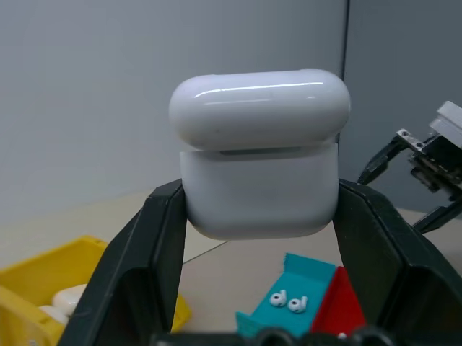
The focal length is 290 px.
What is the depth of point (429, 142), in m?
0.250
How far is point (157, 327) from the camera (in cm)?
6.9
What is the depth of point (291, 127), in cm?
7.4
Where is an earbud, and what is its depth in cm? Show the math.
Location: (297, 305)
Edge pixels: (288, 304), (306, 304)
Span in pixels = 306 - 288 = 18 px
Actual span ≈ 2.1 cm
Depth = focal length · actual span / span in pixels = 290 · 2.1 / 18 = 33.8 cm
